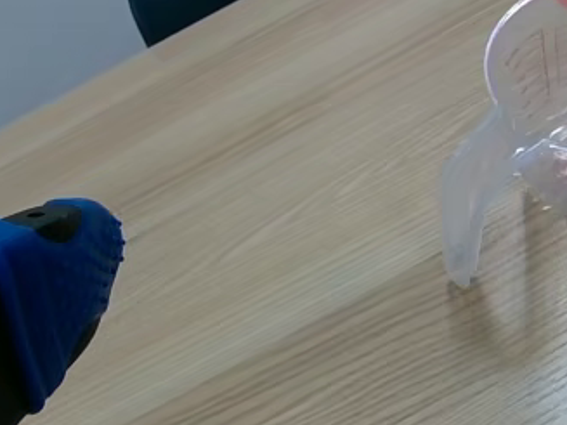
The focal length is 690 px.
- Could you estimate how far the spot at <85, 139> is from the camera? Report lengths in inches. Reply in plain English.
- From the lens, the spot at <85, 139> is about 22.7 inches away.
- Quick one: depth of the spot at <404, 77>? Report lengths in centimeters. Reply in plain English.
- The spot at <404, 77> lies at roughly 46.4 centimeters from the camera.
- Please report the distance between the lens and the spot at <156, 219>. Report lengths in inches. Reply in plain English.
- The spot at <156, 219> has a depth from the camera of 18.2 inches.
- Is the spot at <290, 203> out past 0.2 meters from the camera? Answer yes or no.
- yes
